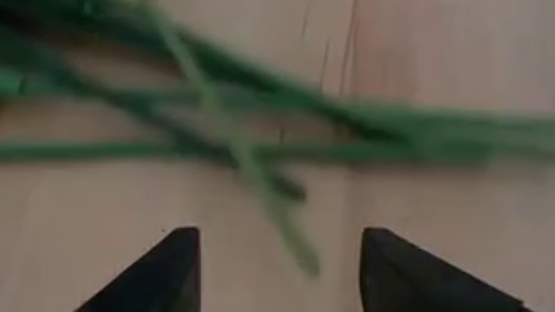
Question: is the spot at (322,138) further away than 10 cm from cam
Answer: Yes.

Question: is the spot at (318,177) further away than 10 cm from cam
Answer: Yes.

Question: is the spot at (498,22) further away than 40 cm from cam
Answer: No.

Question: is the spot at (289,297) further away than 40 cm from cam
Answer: No.

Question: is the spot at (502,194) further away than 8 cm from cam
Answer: Yes.

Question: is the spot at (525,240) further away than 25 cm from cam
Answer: No.

